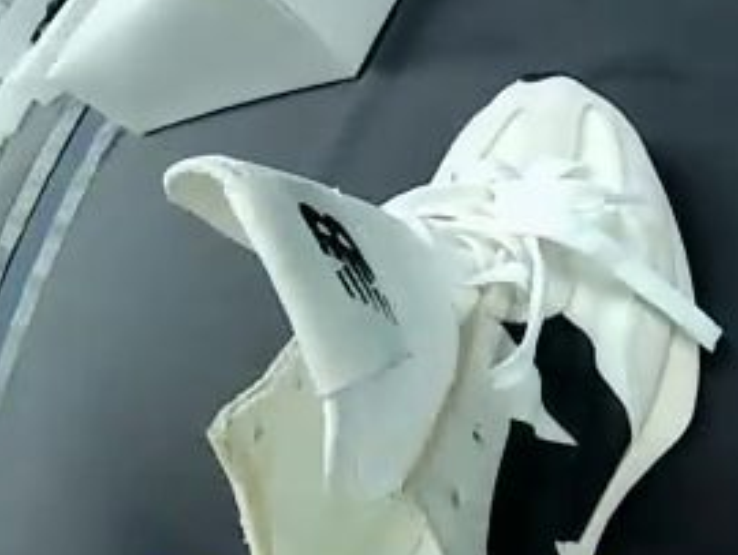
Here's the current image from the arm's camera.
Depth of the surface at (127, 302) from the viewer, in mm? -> 478 mm.
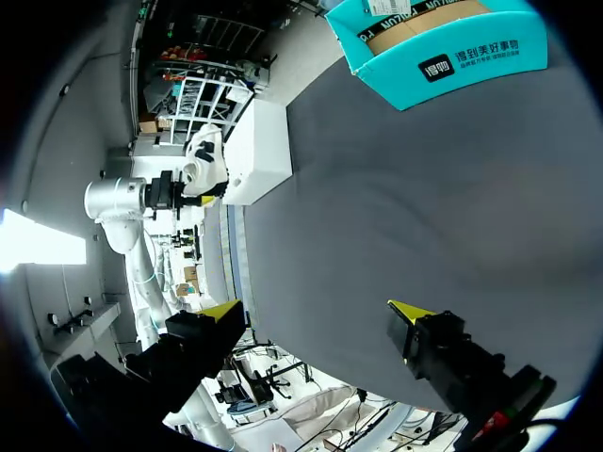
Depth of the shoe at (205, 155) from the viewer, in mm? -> 456 mm.
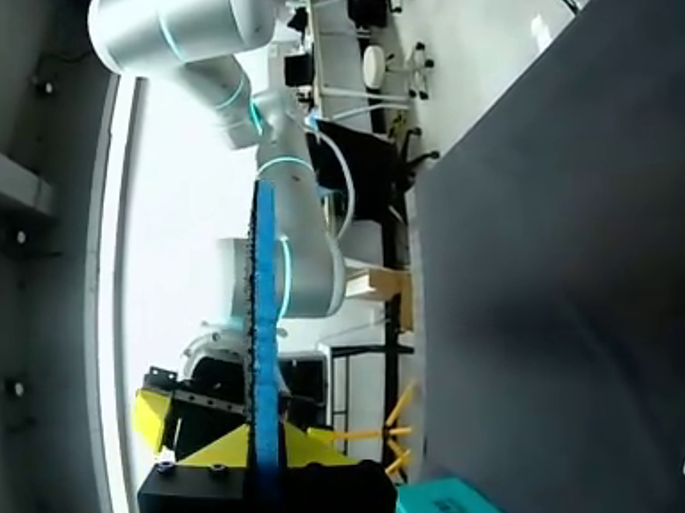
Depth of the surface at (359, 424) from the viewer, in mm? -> 3113 mm.
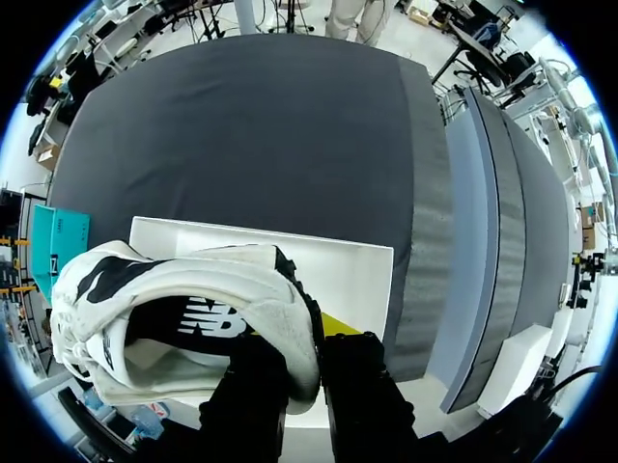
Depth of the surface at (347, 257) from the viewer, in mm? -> 380 mm.
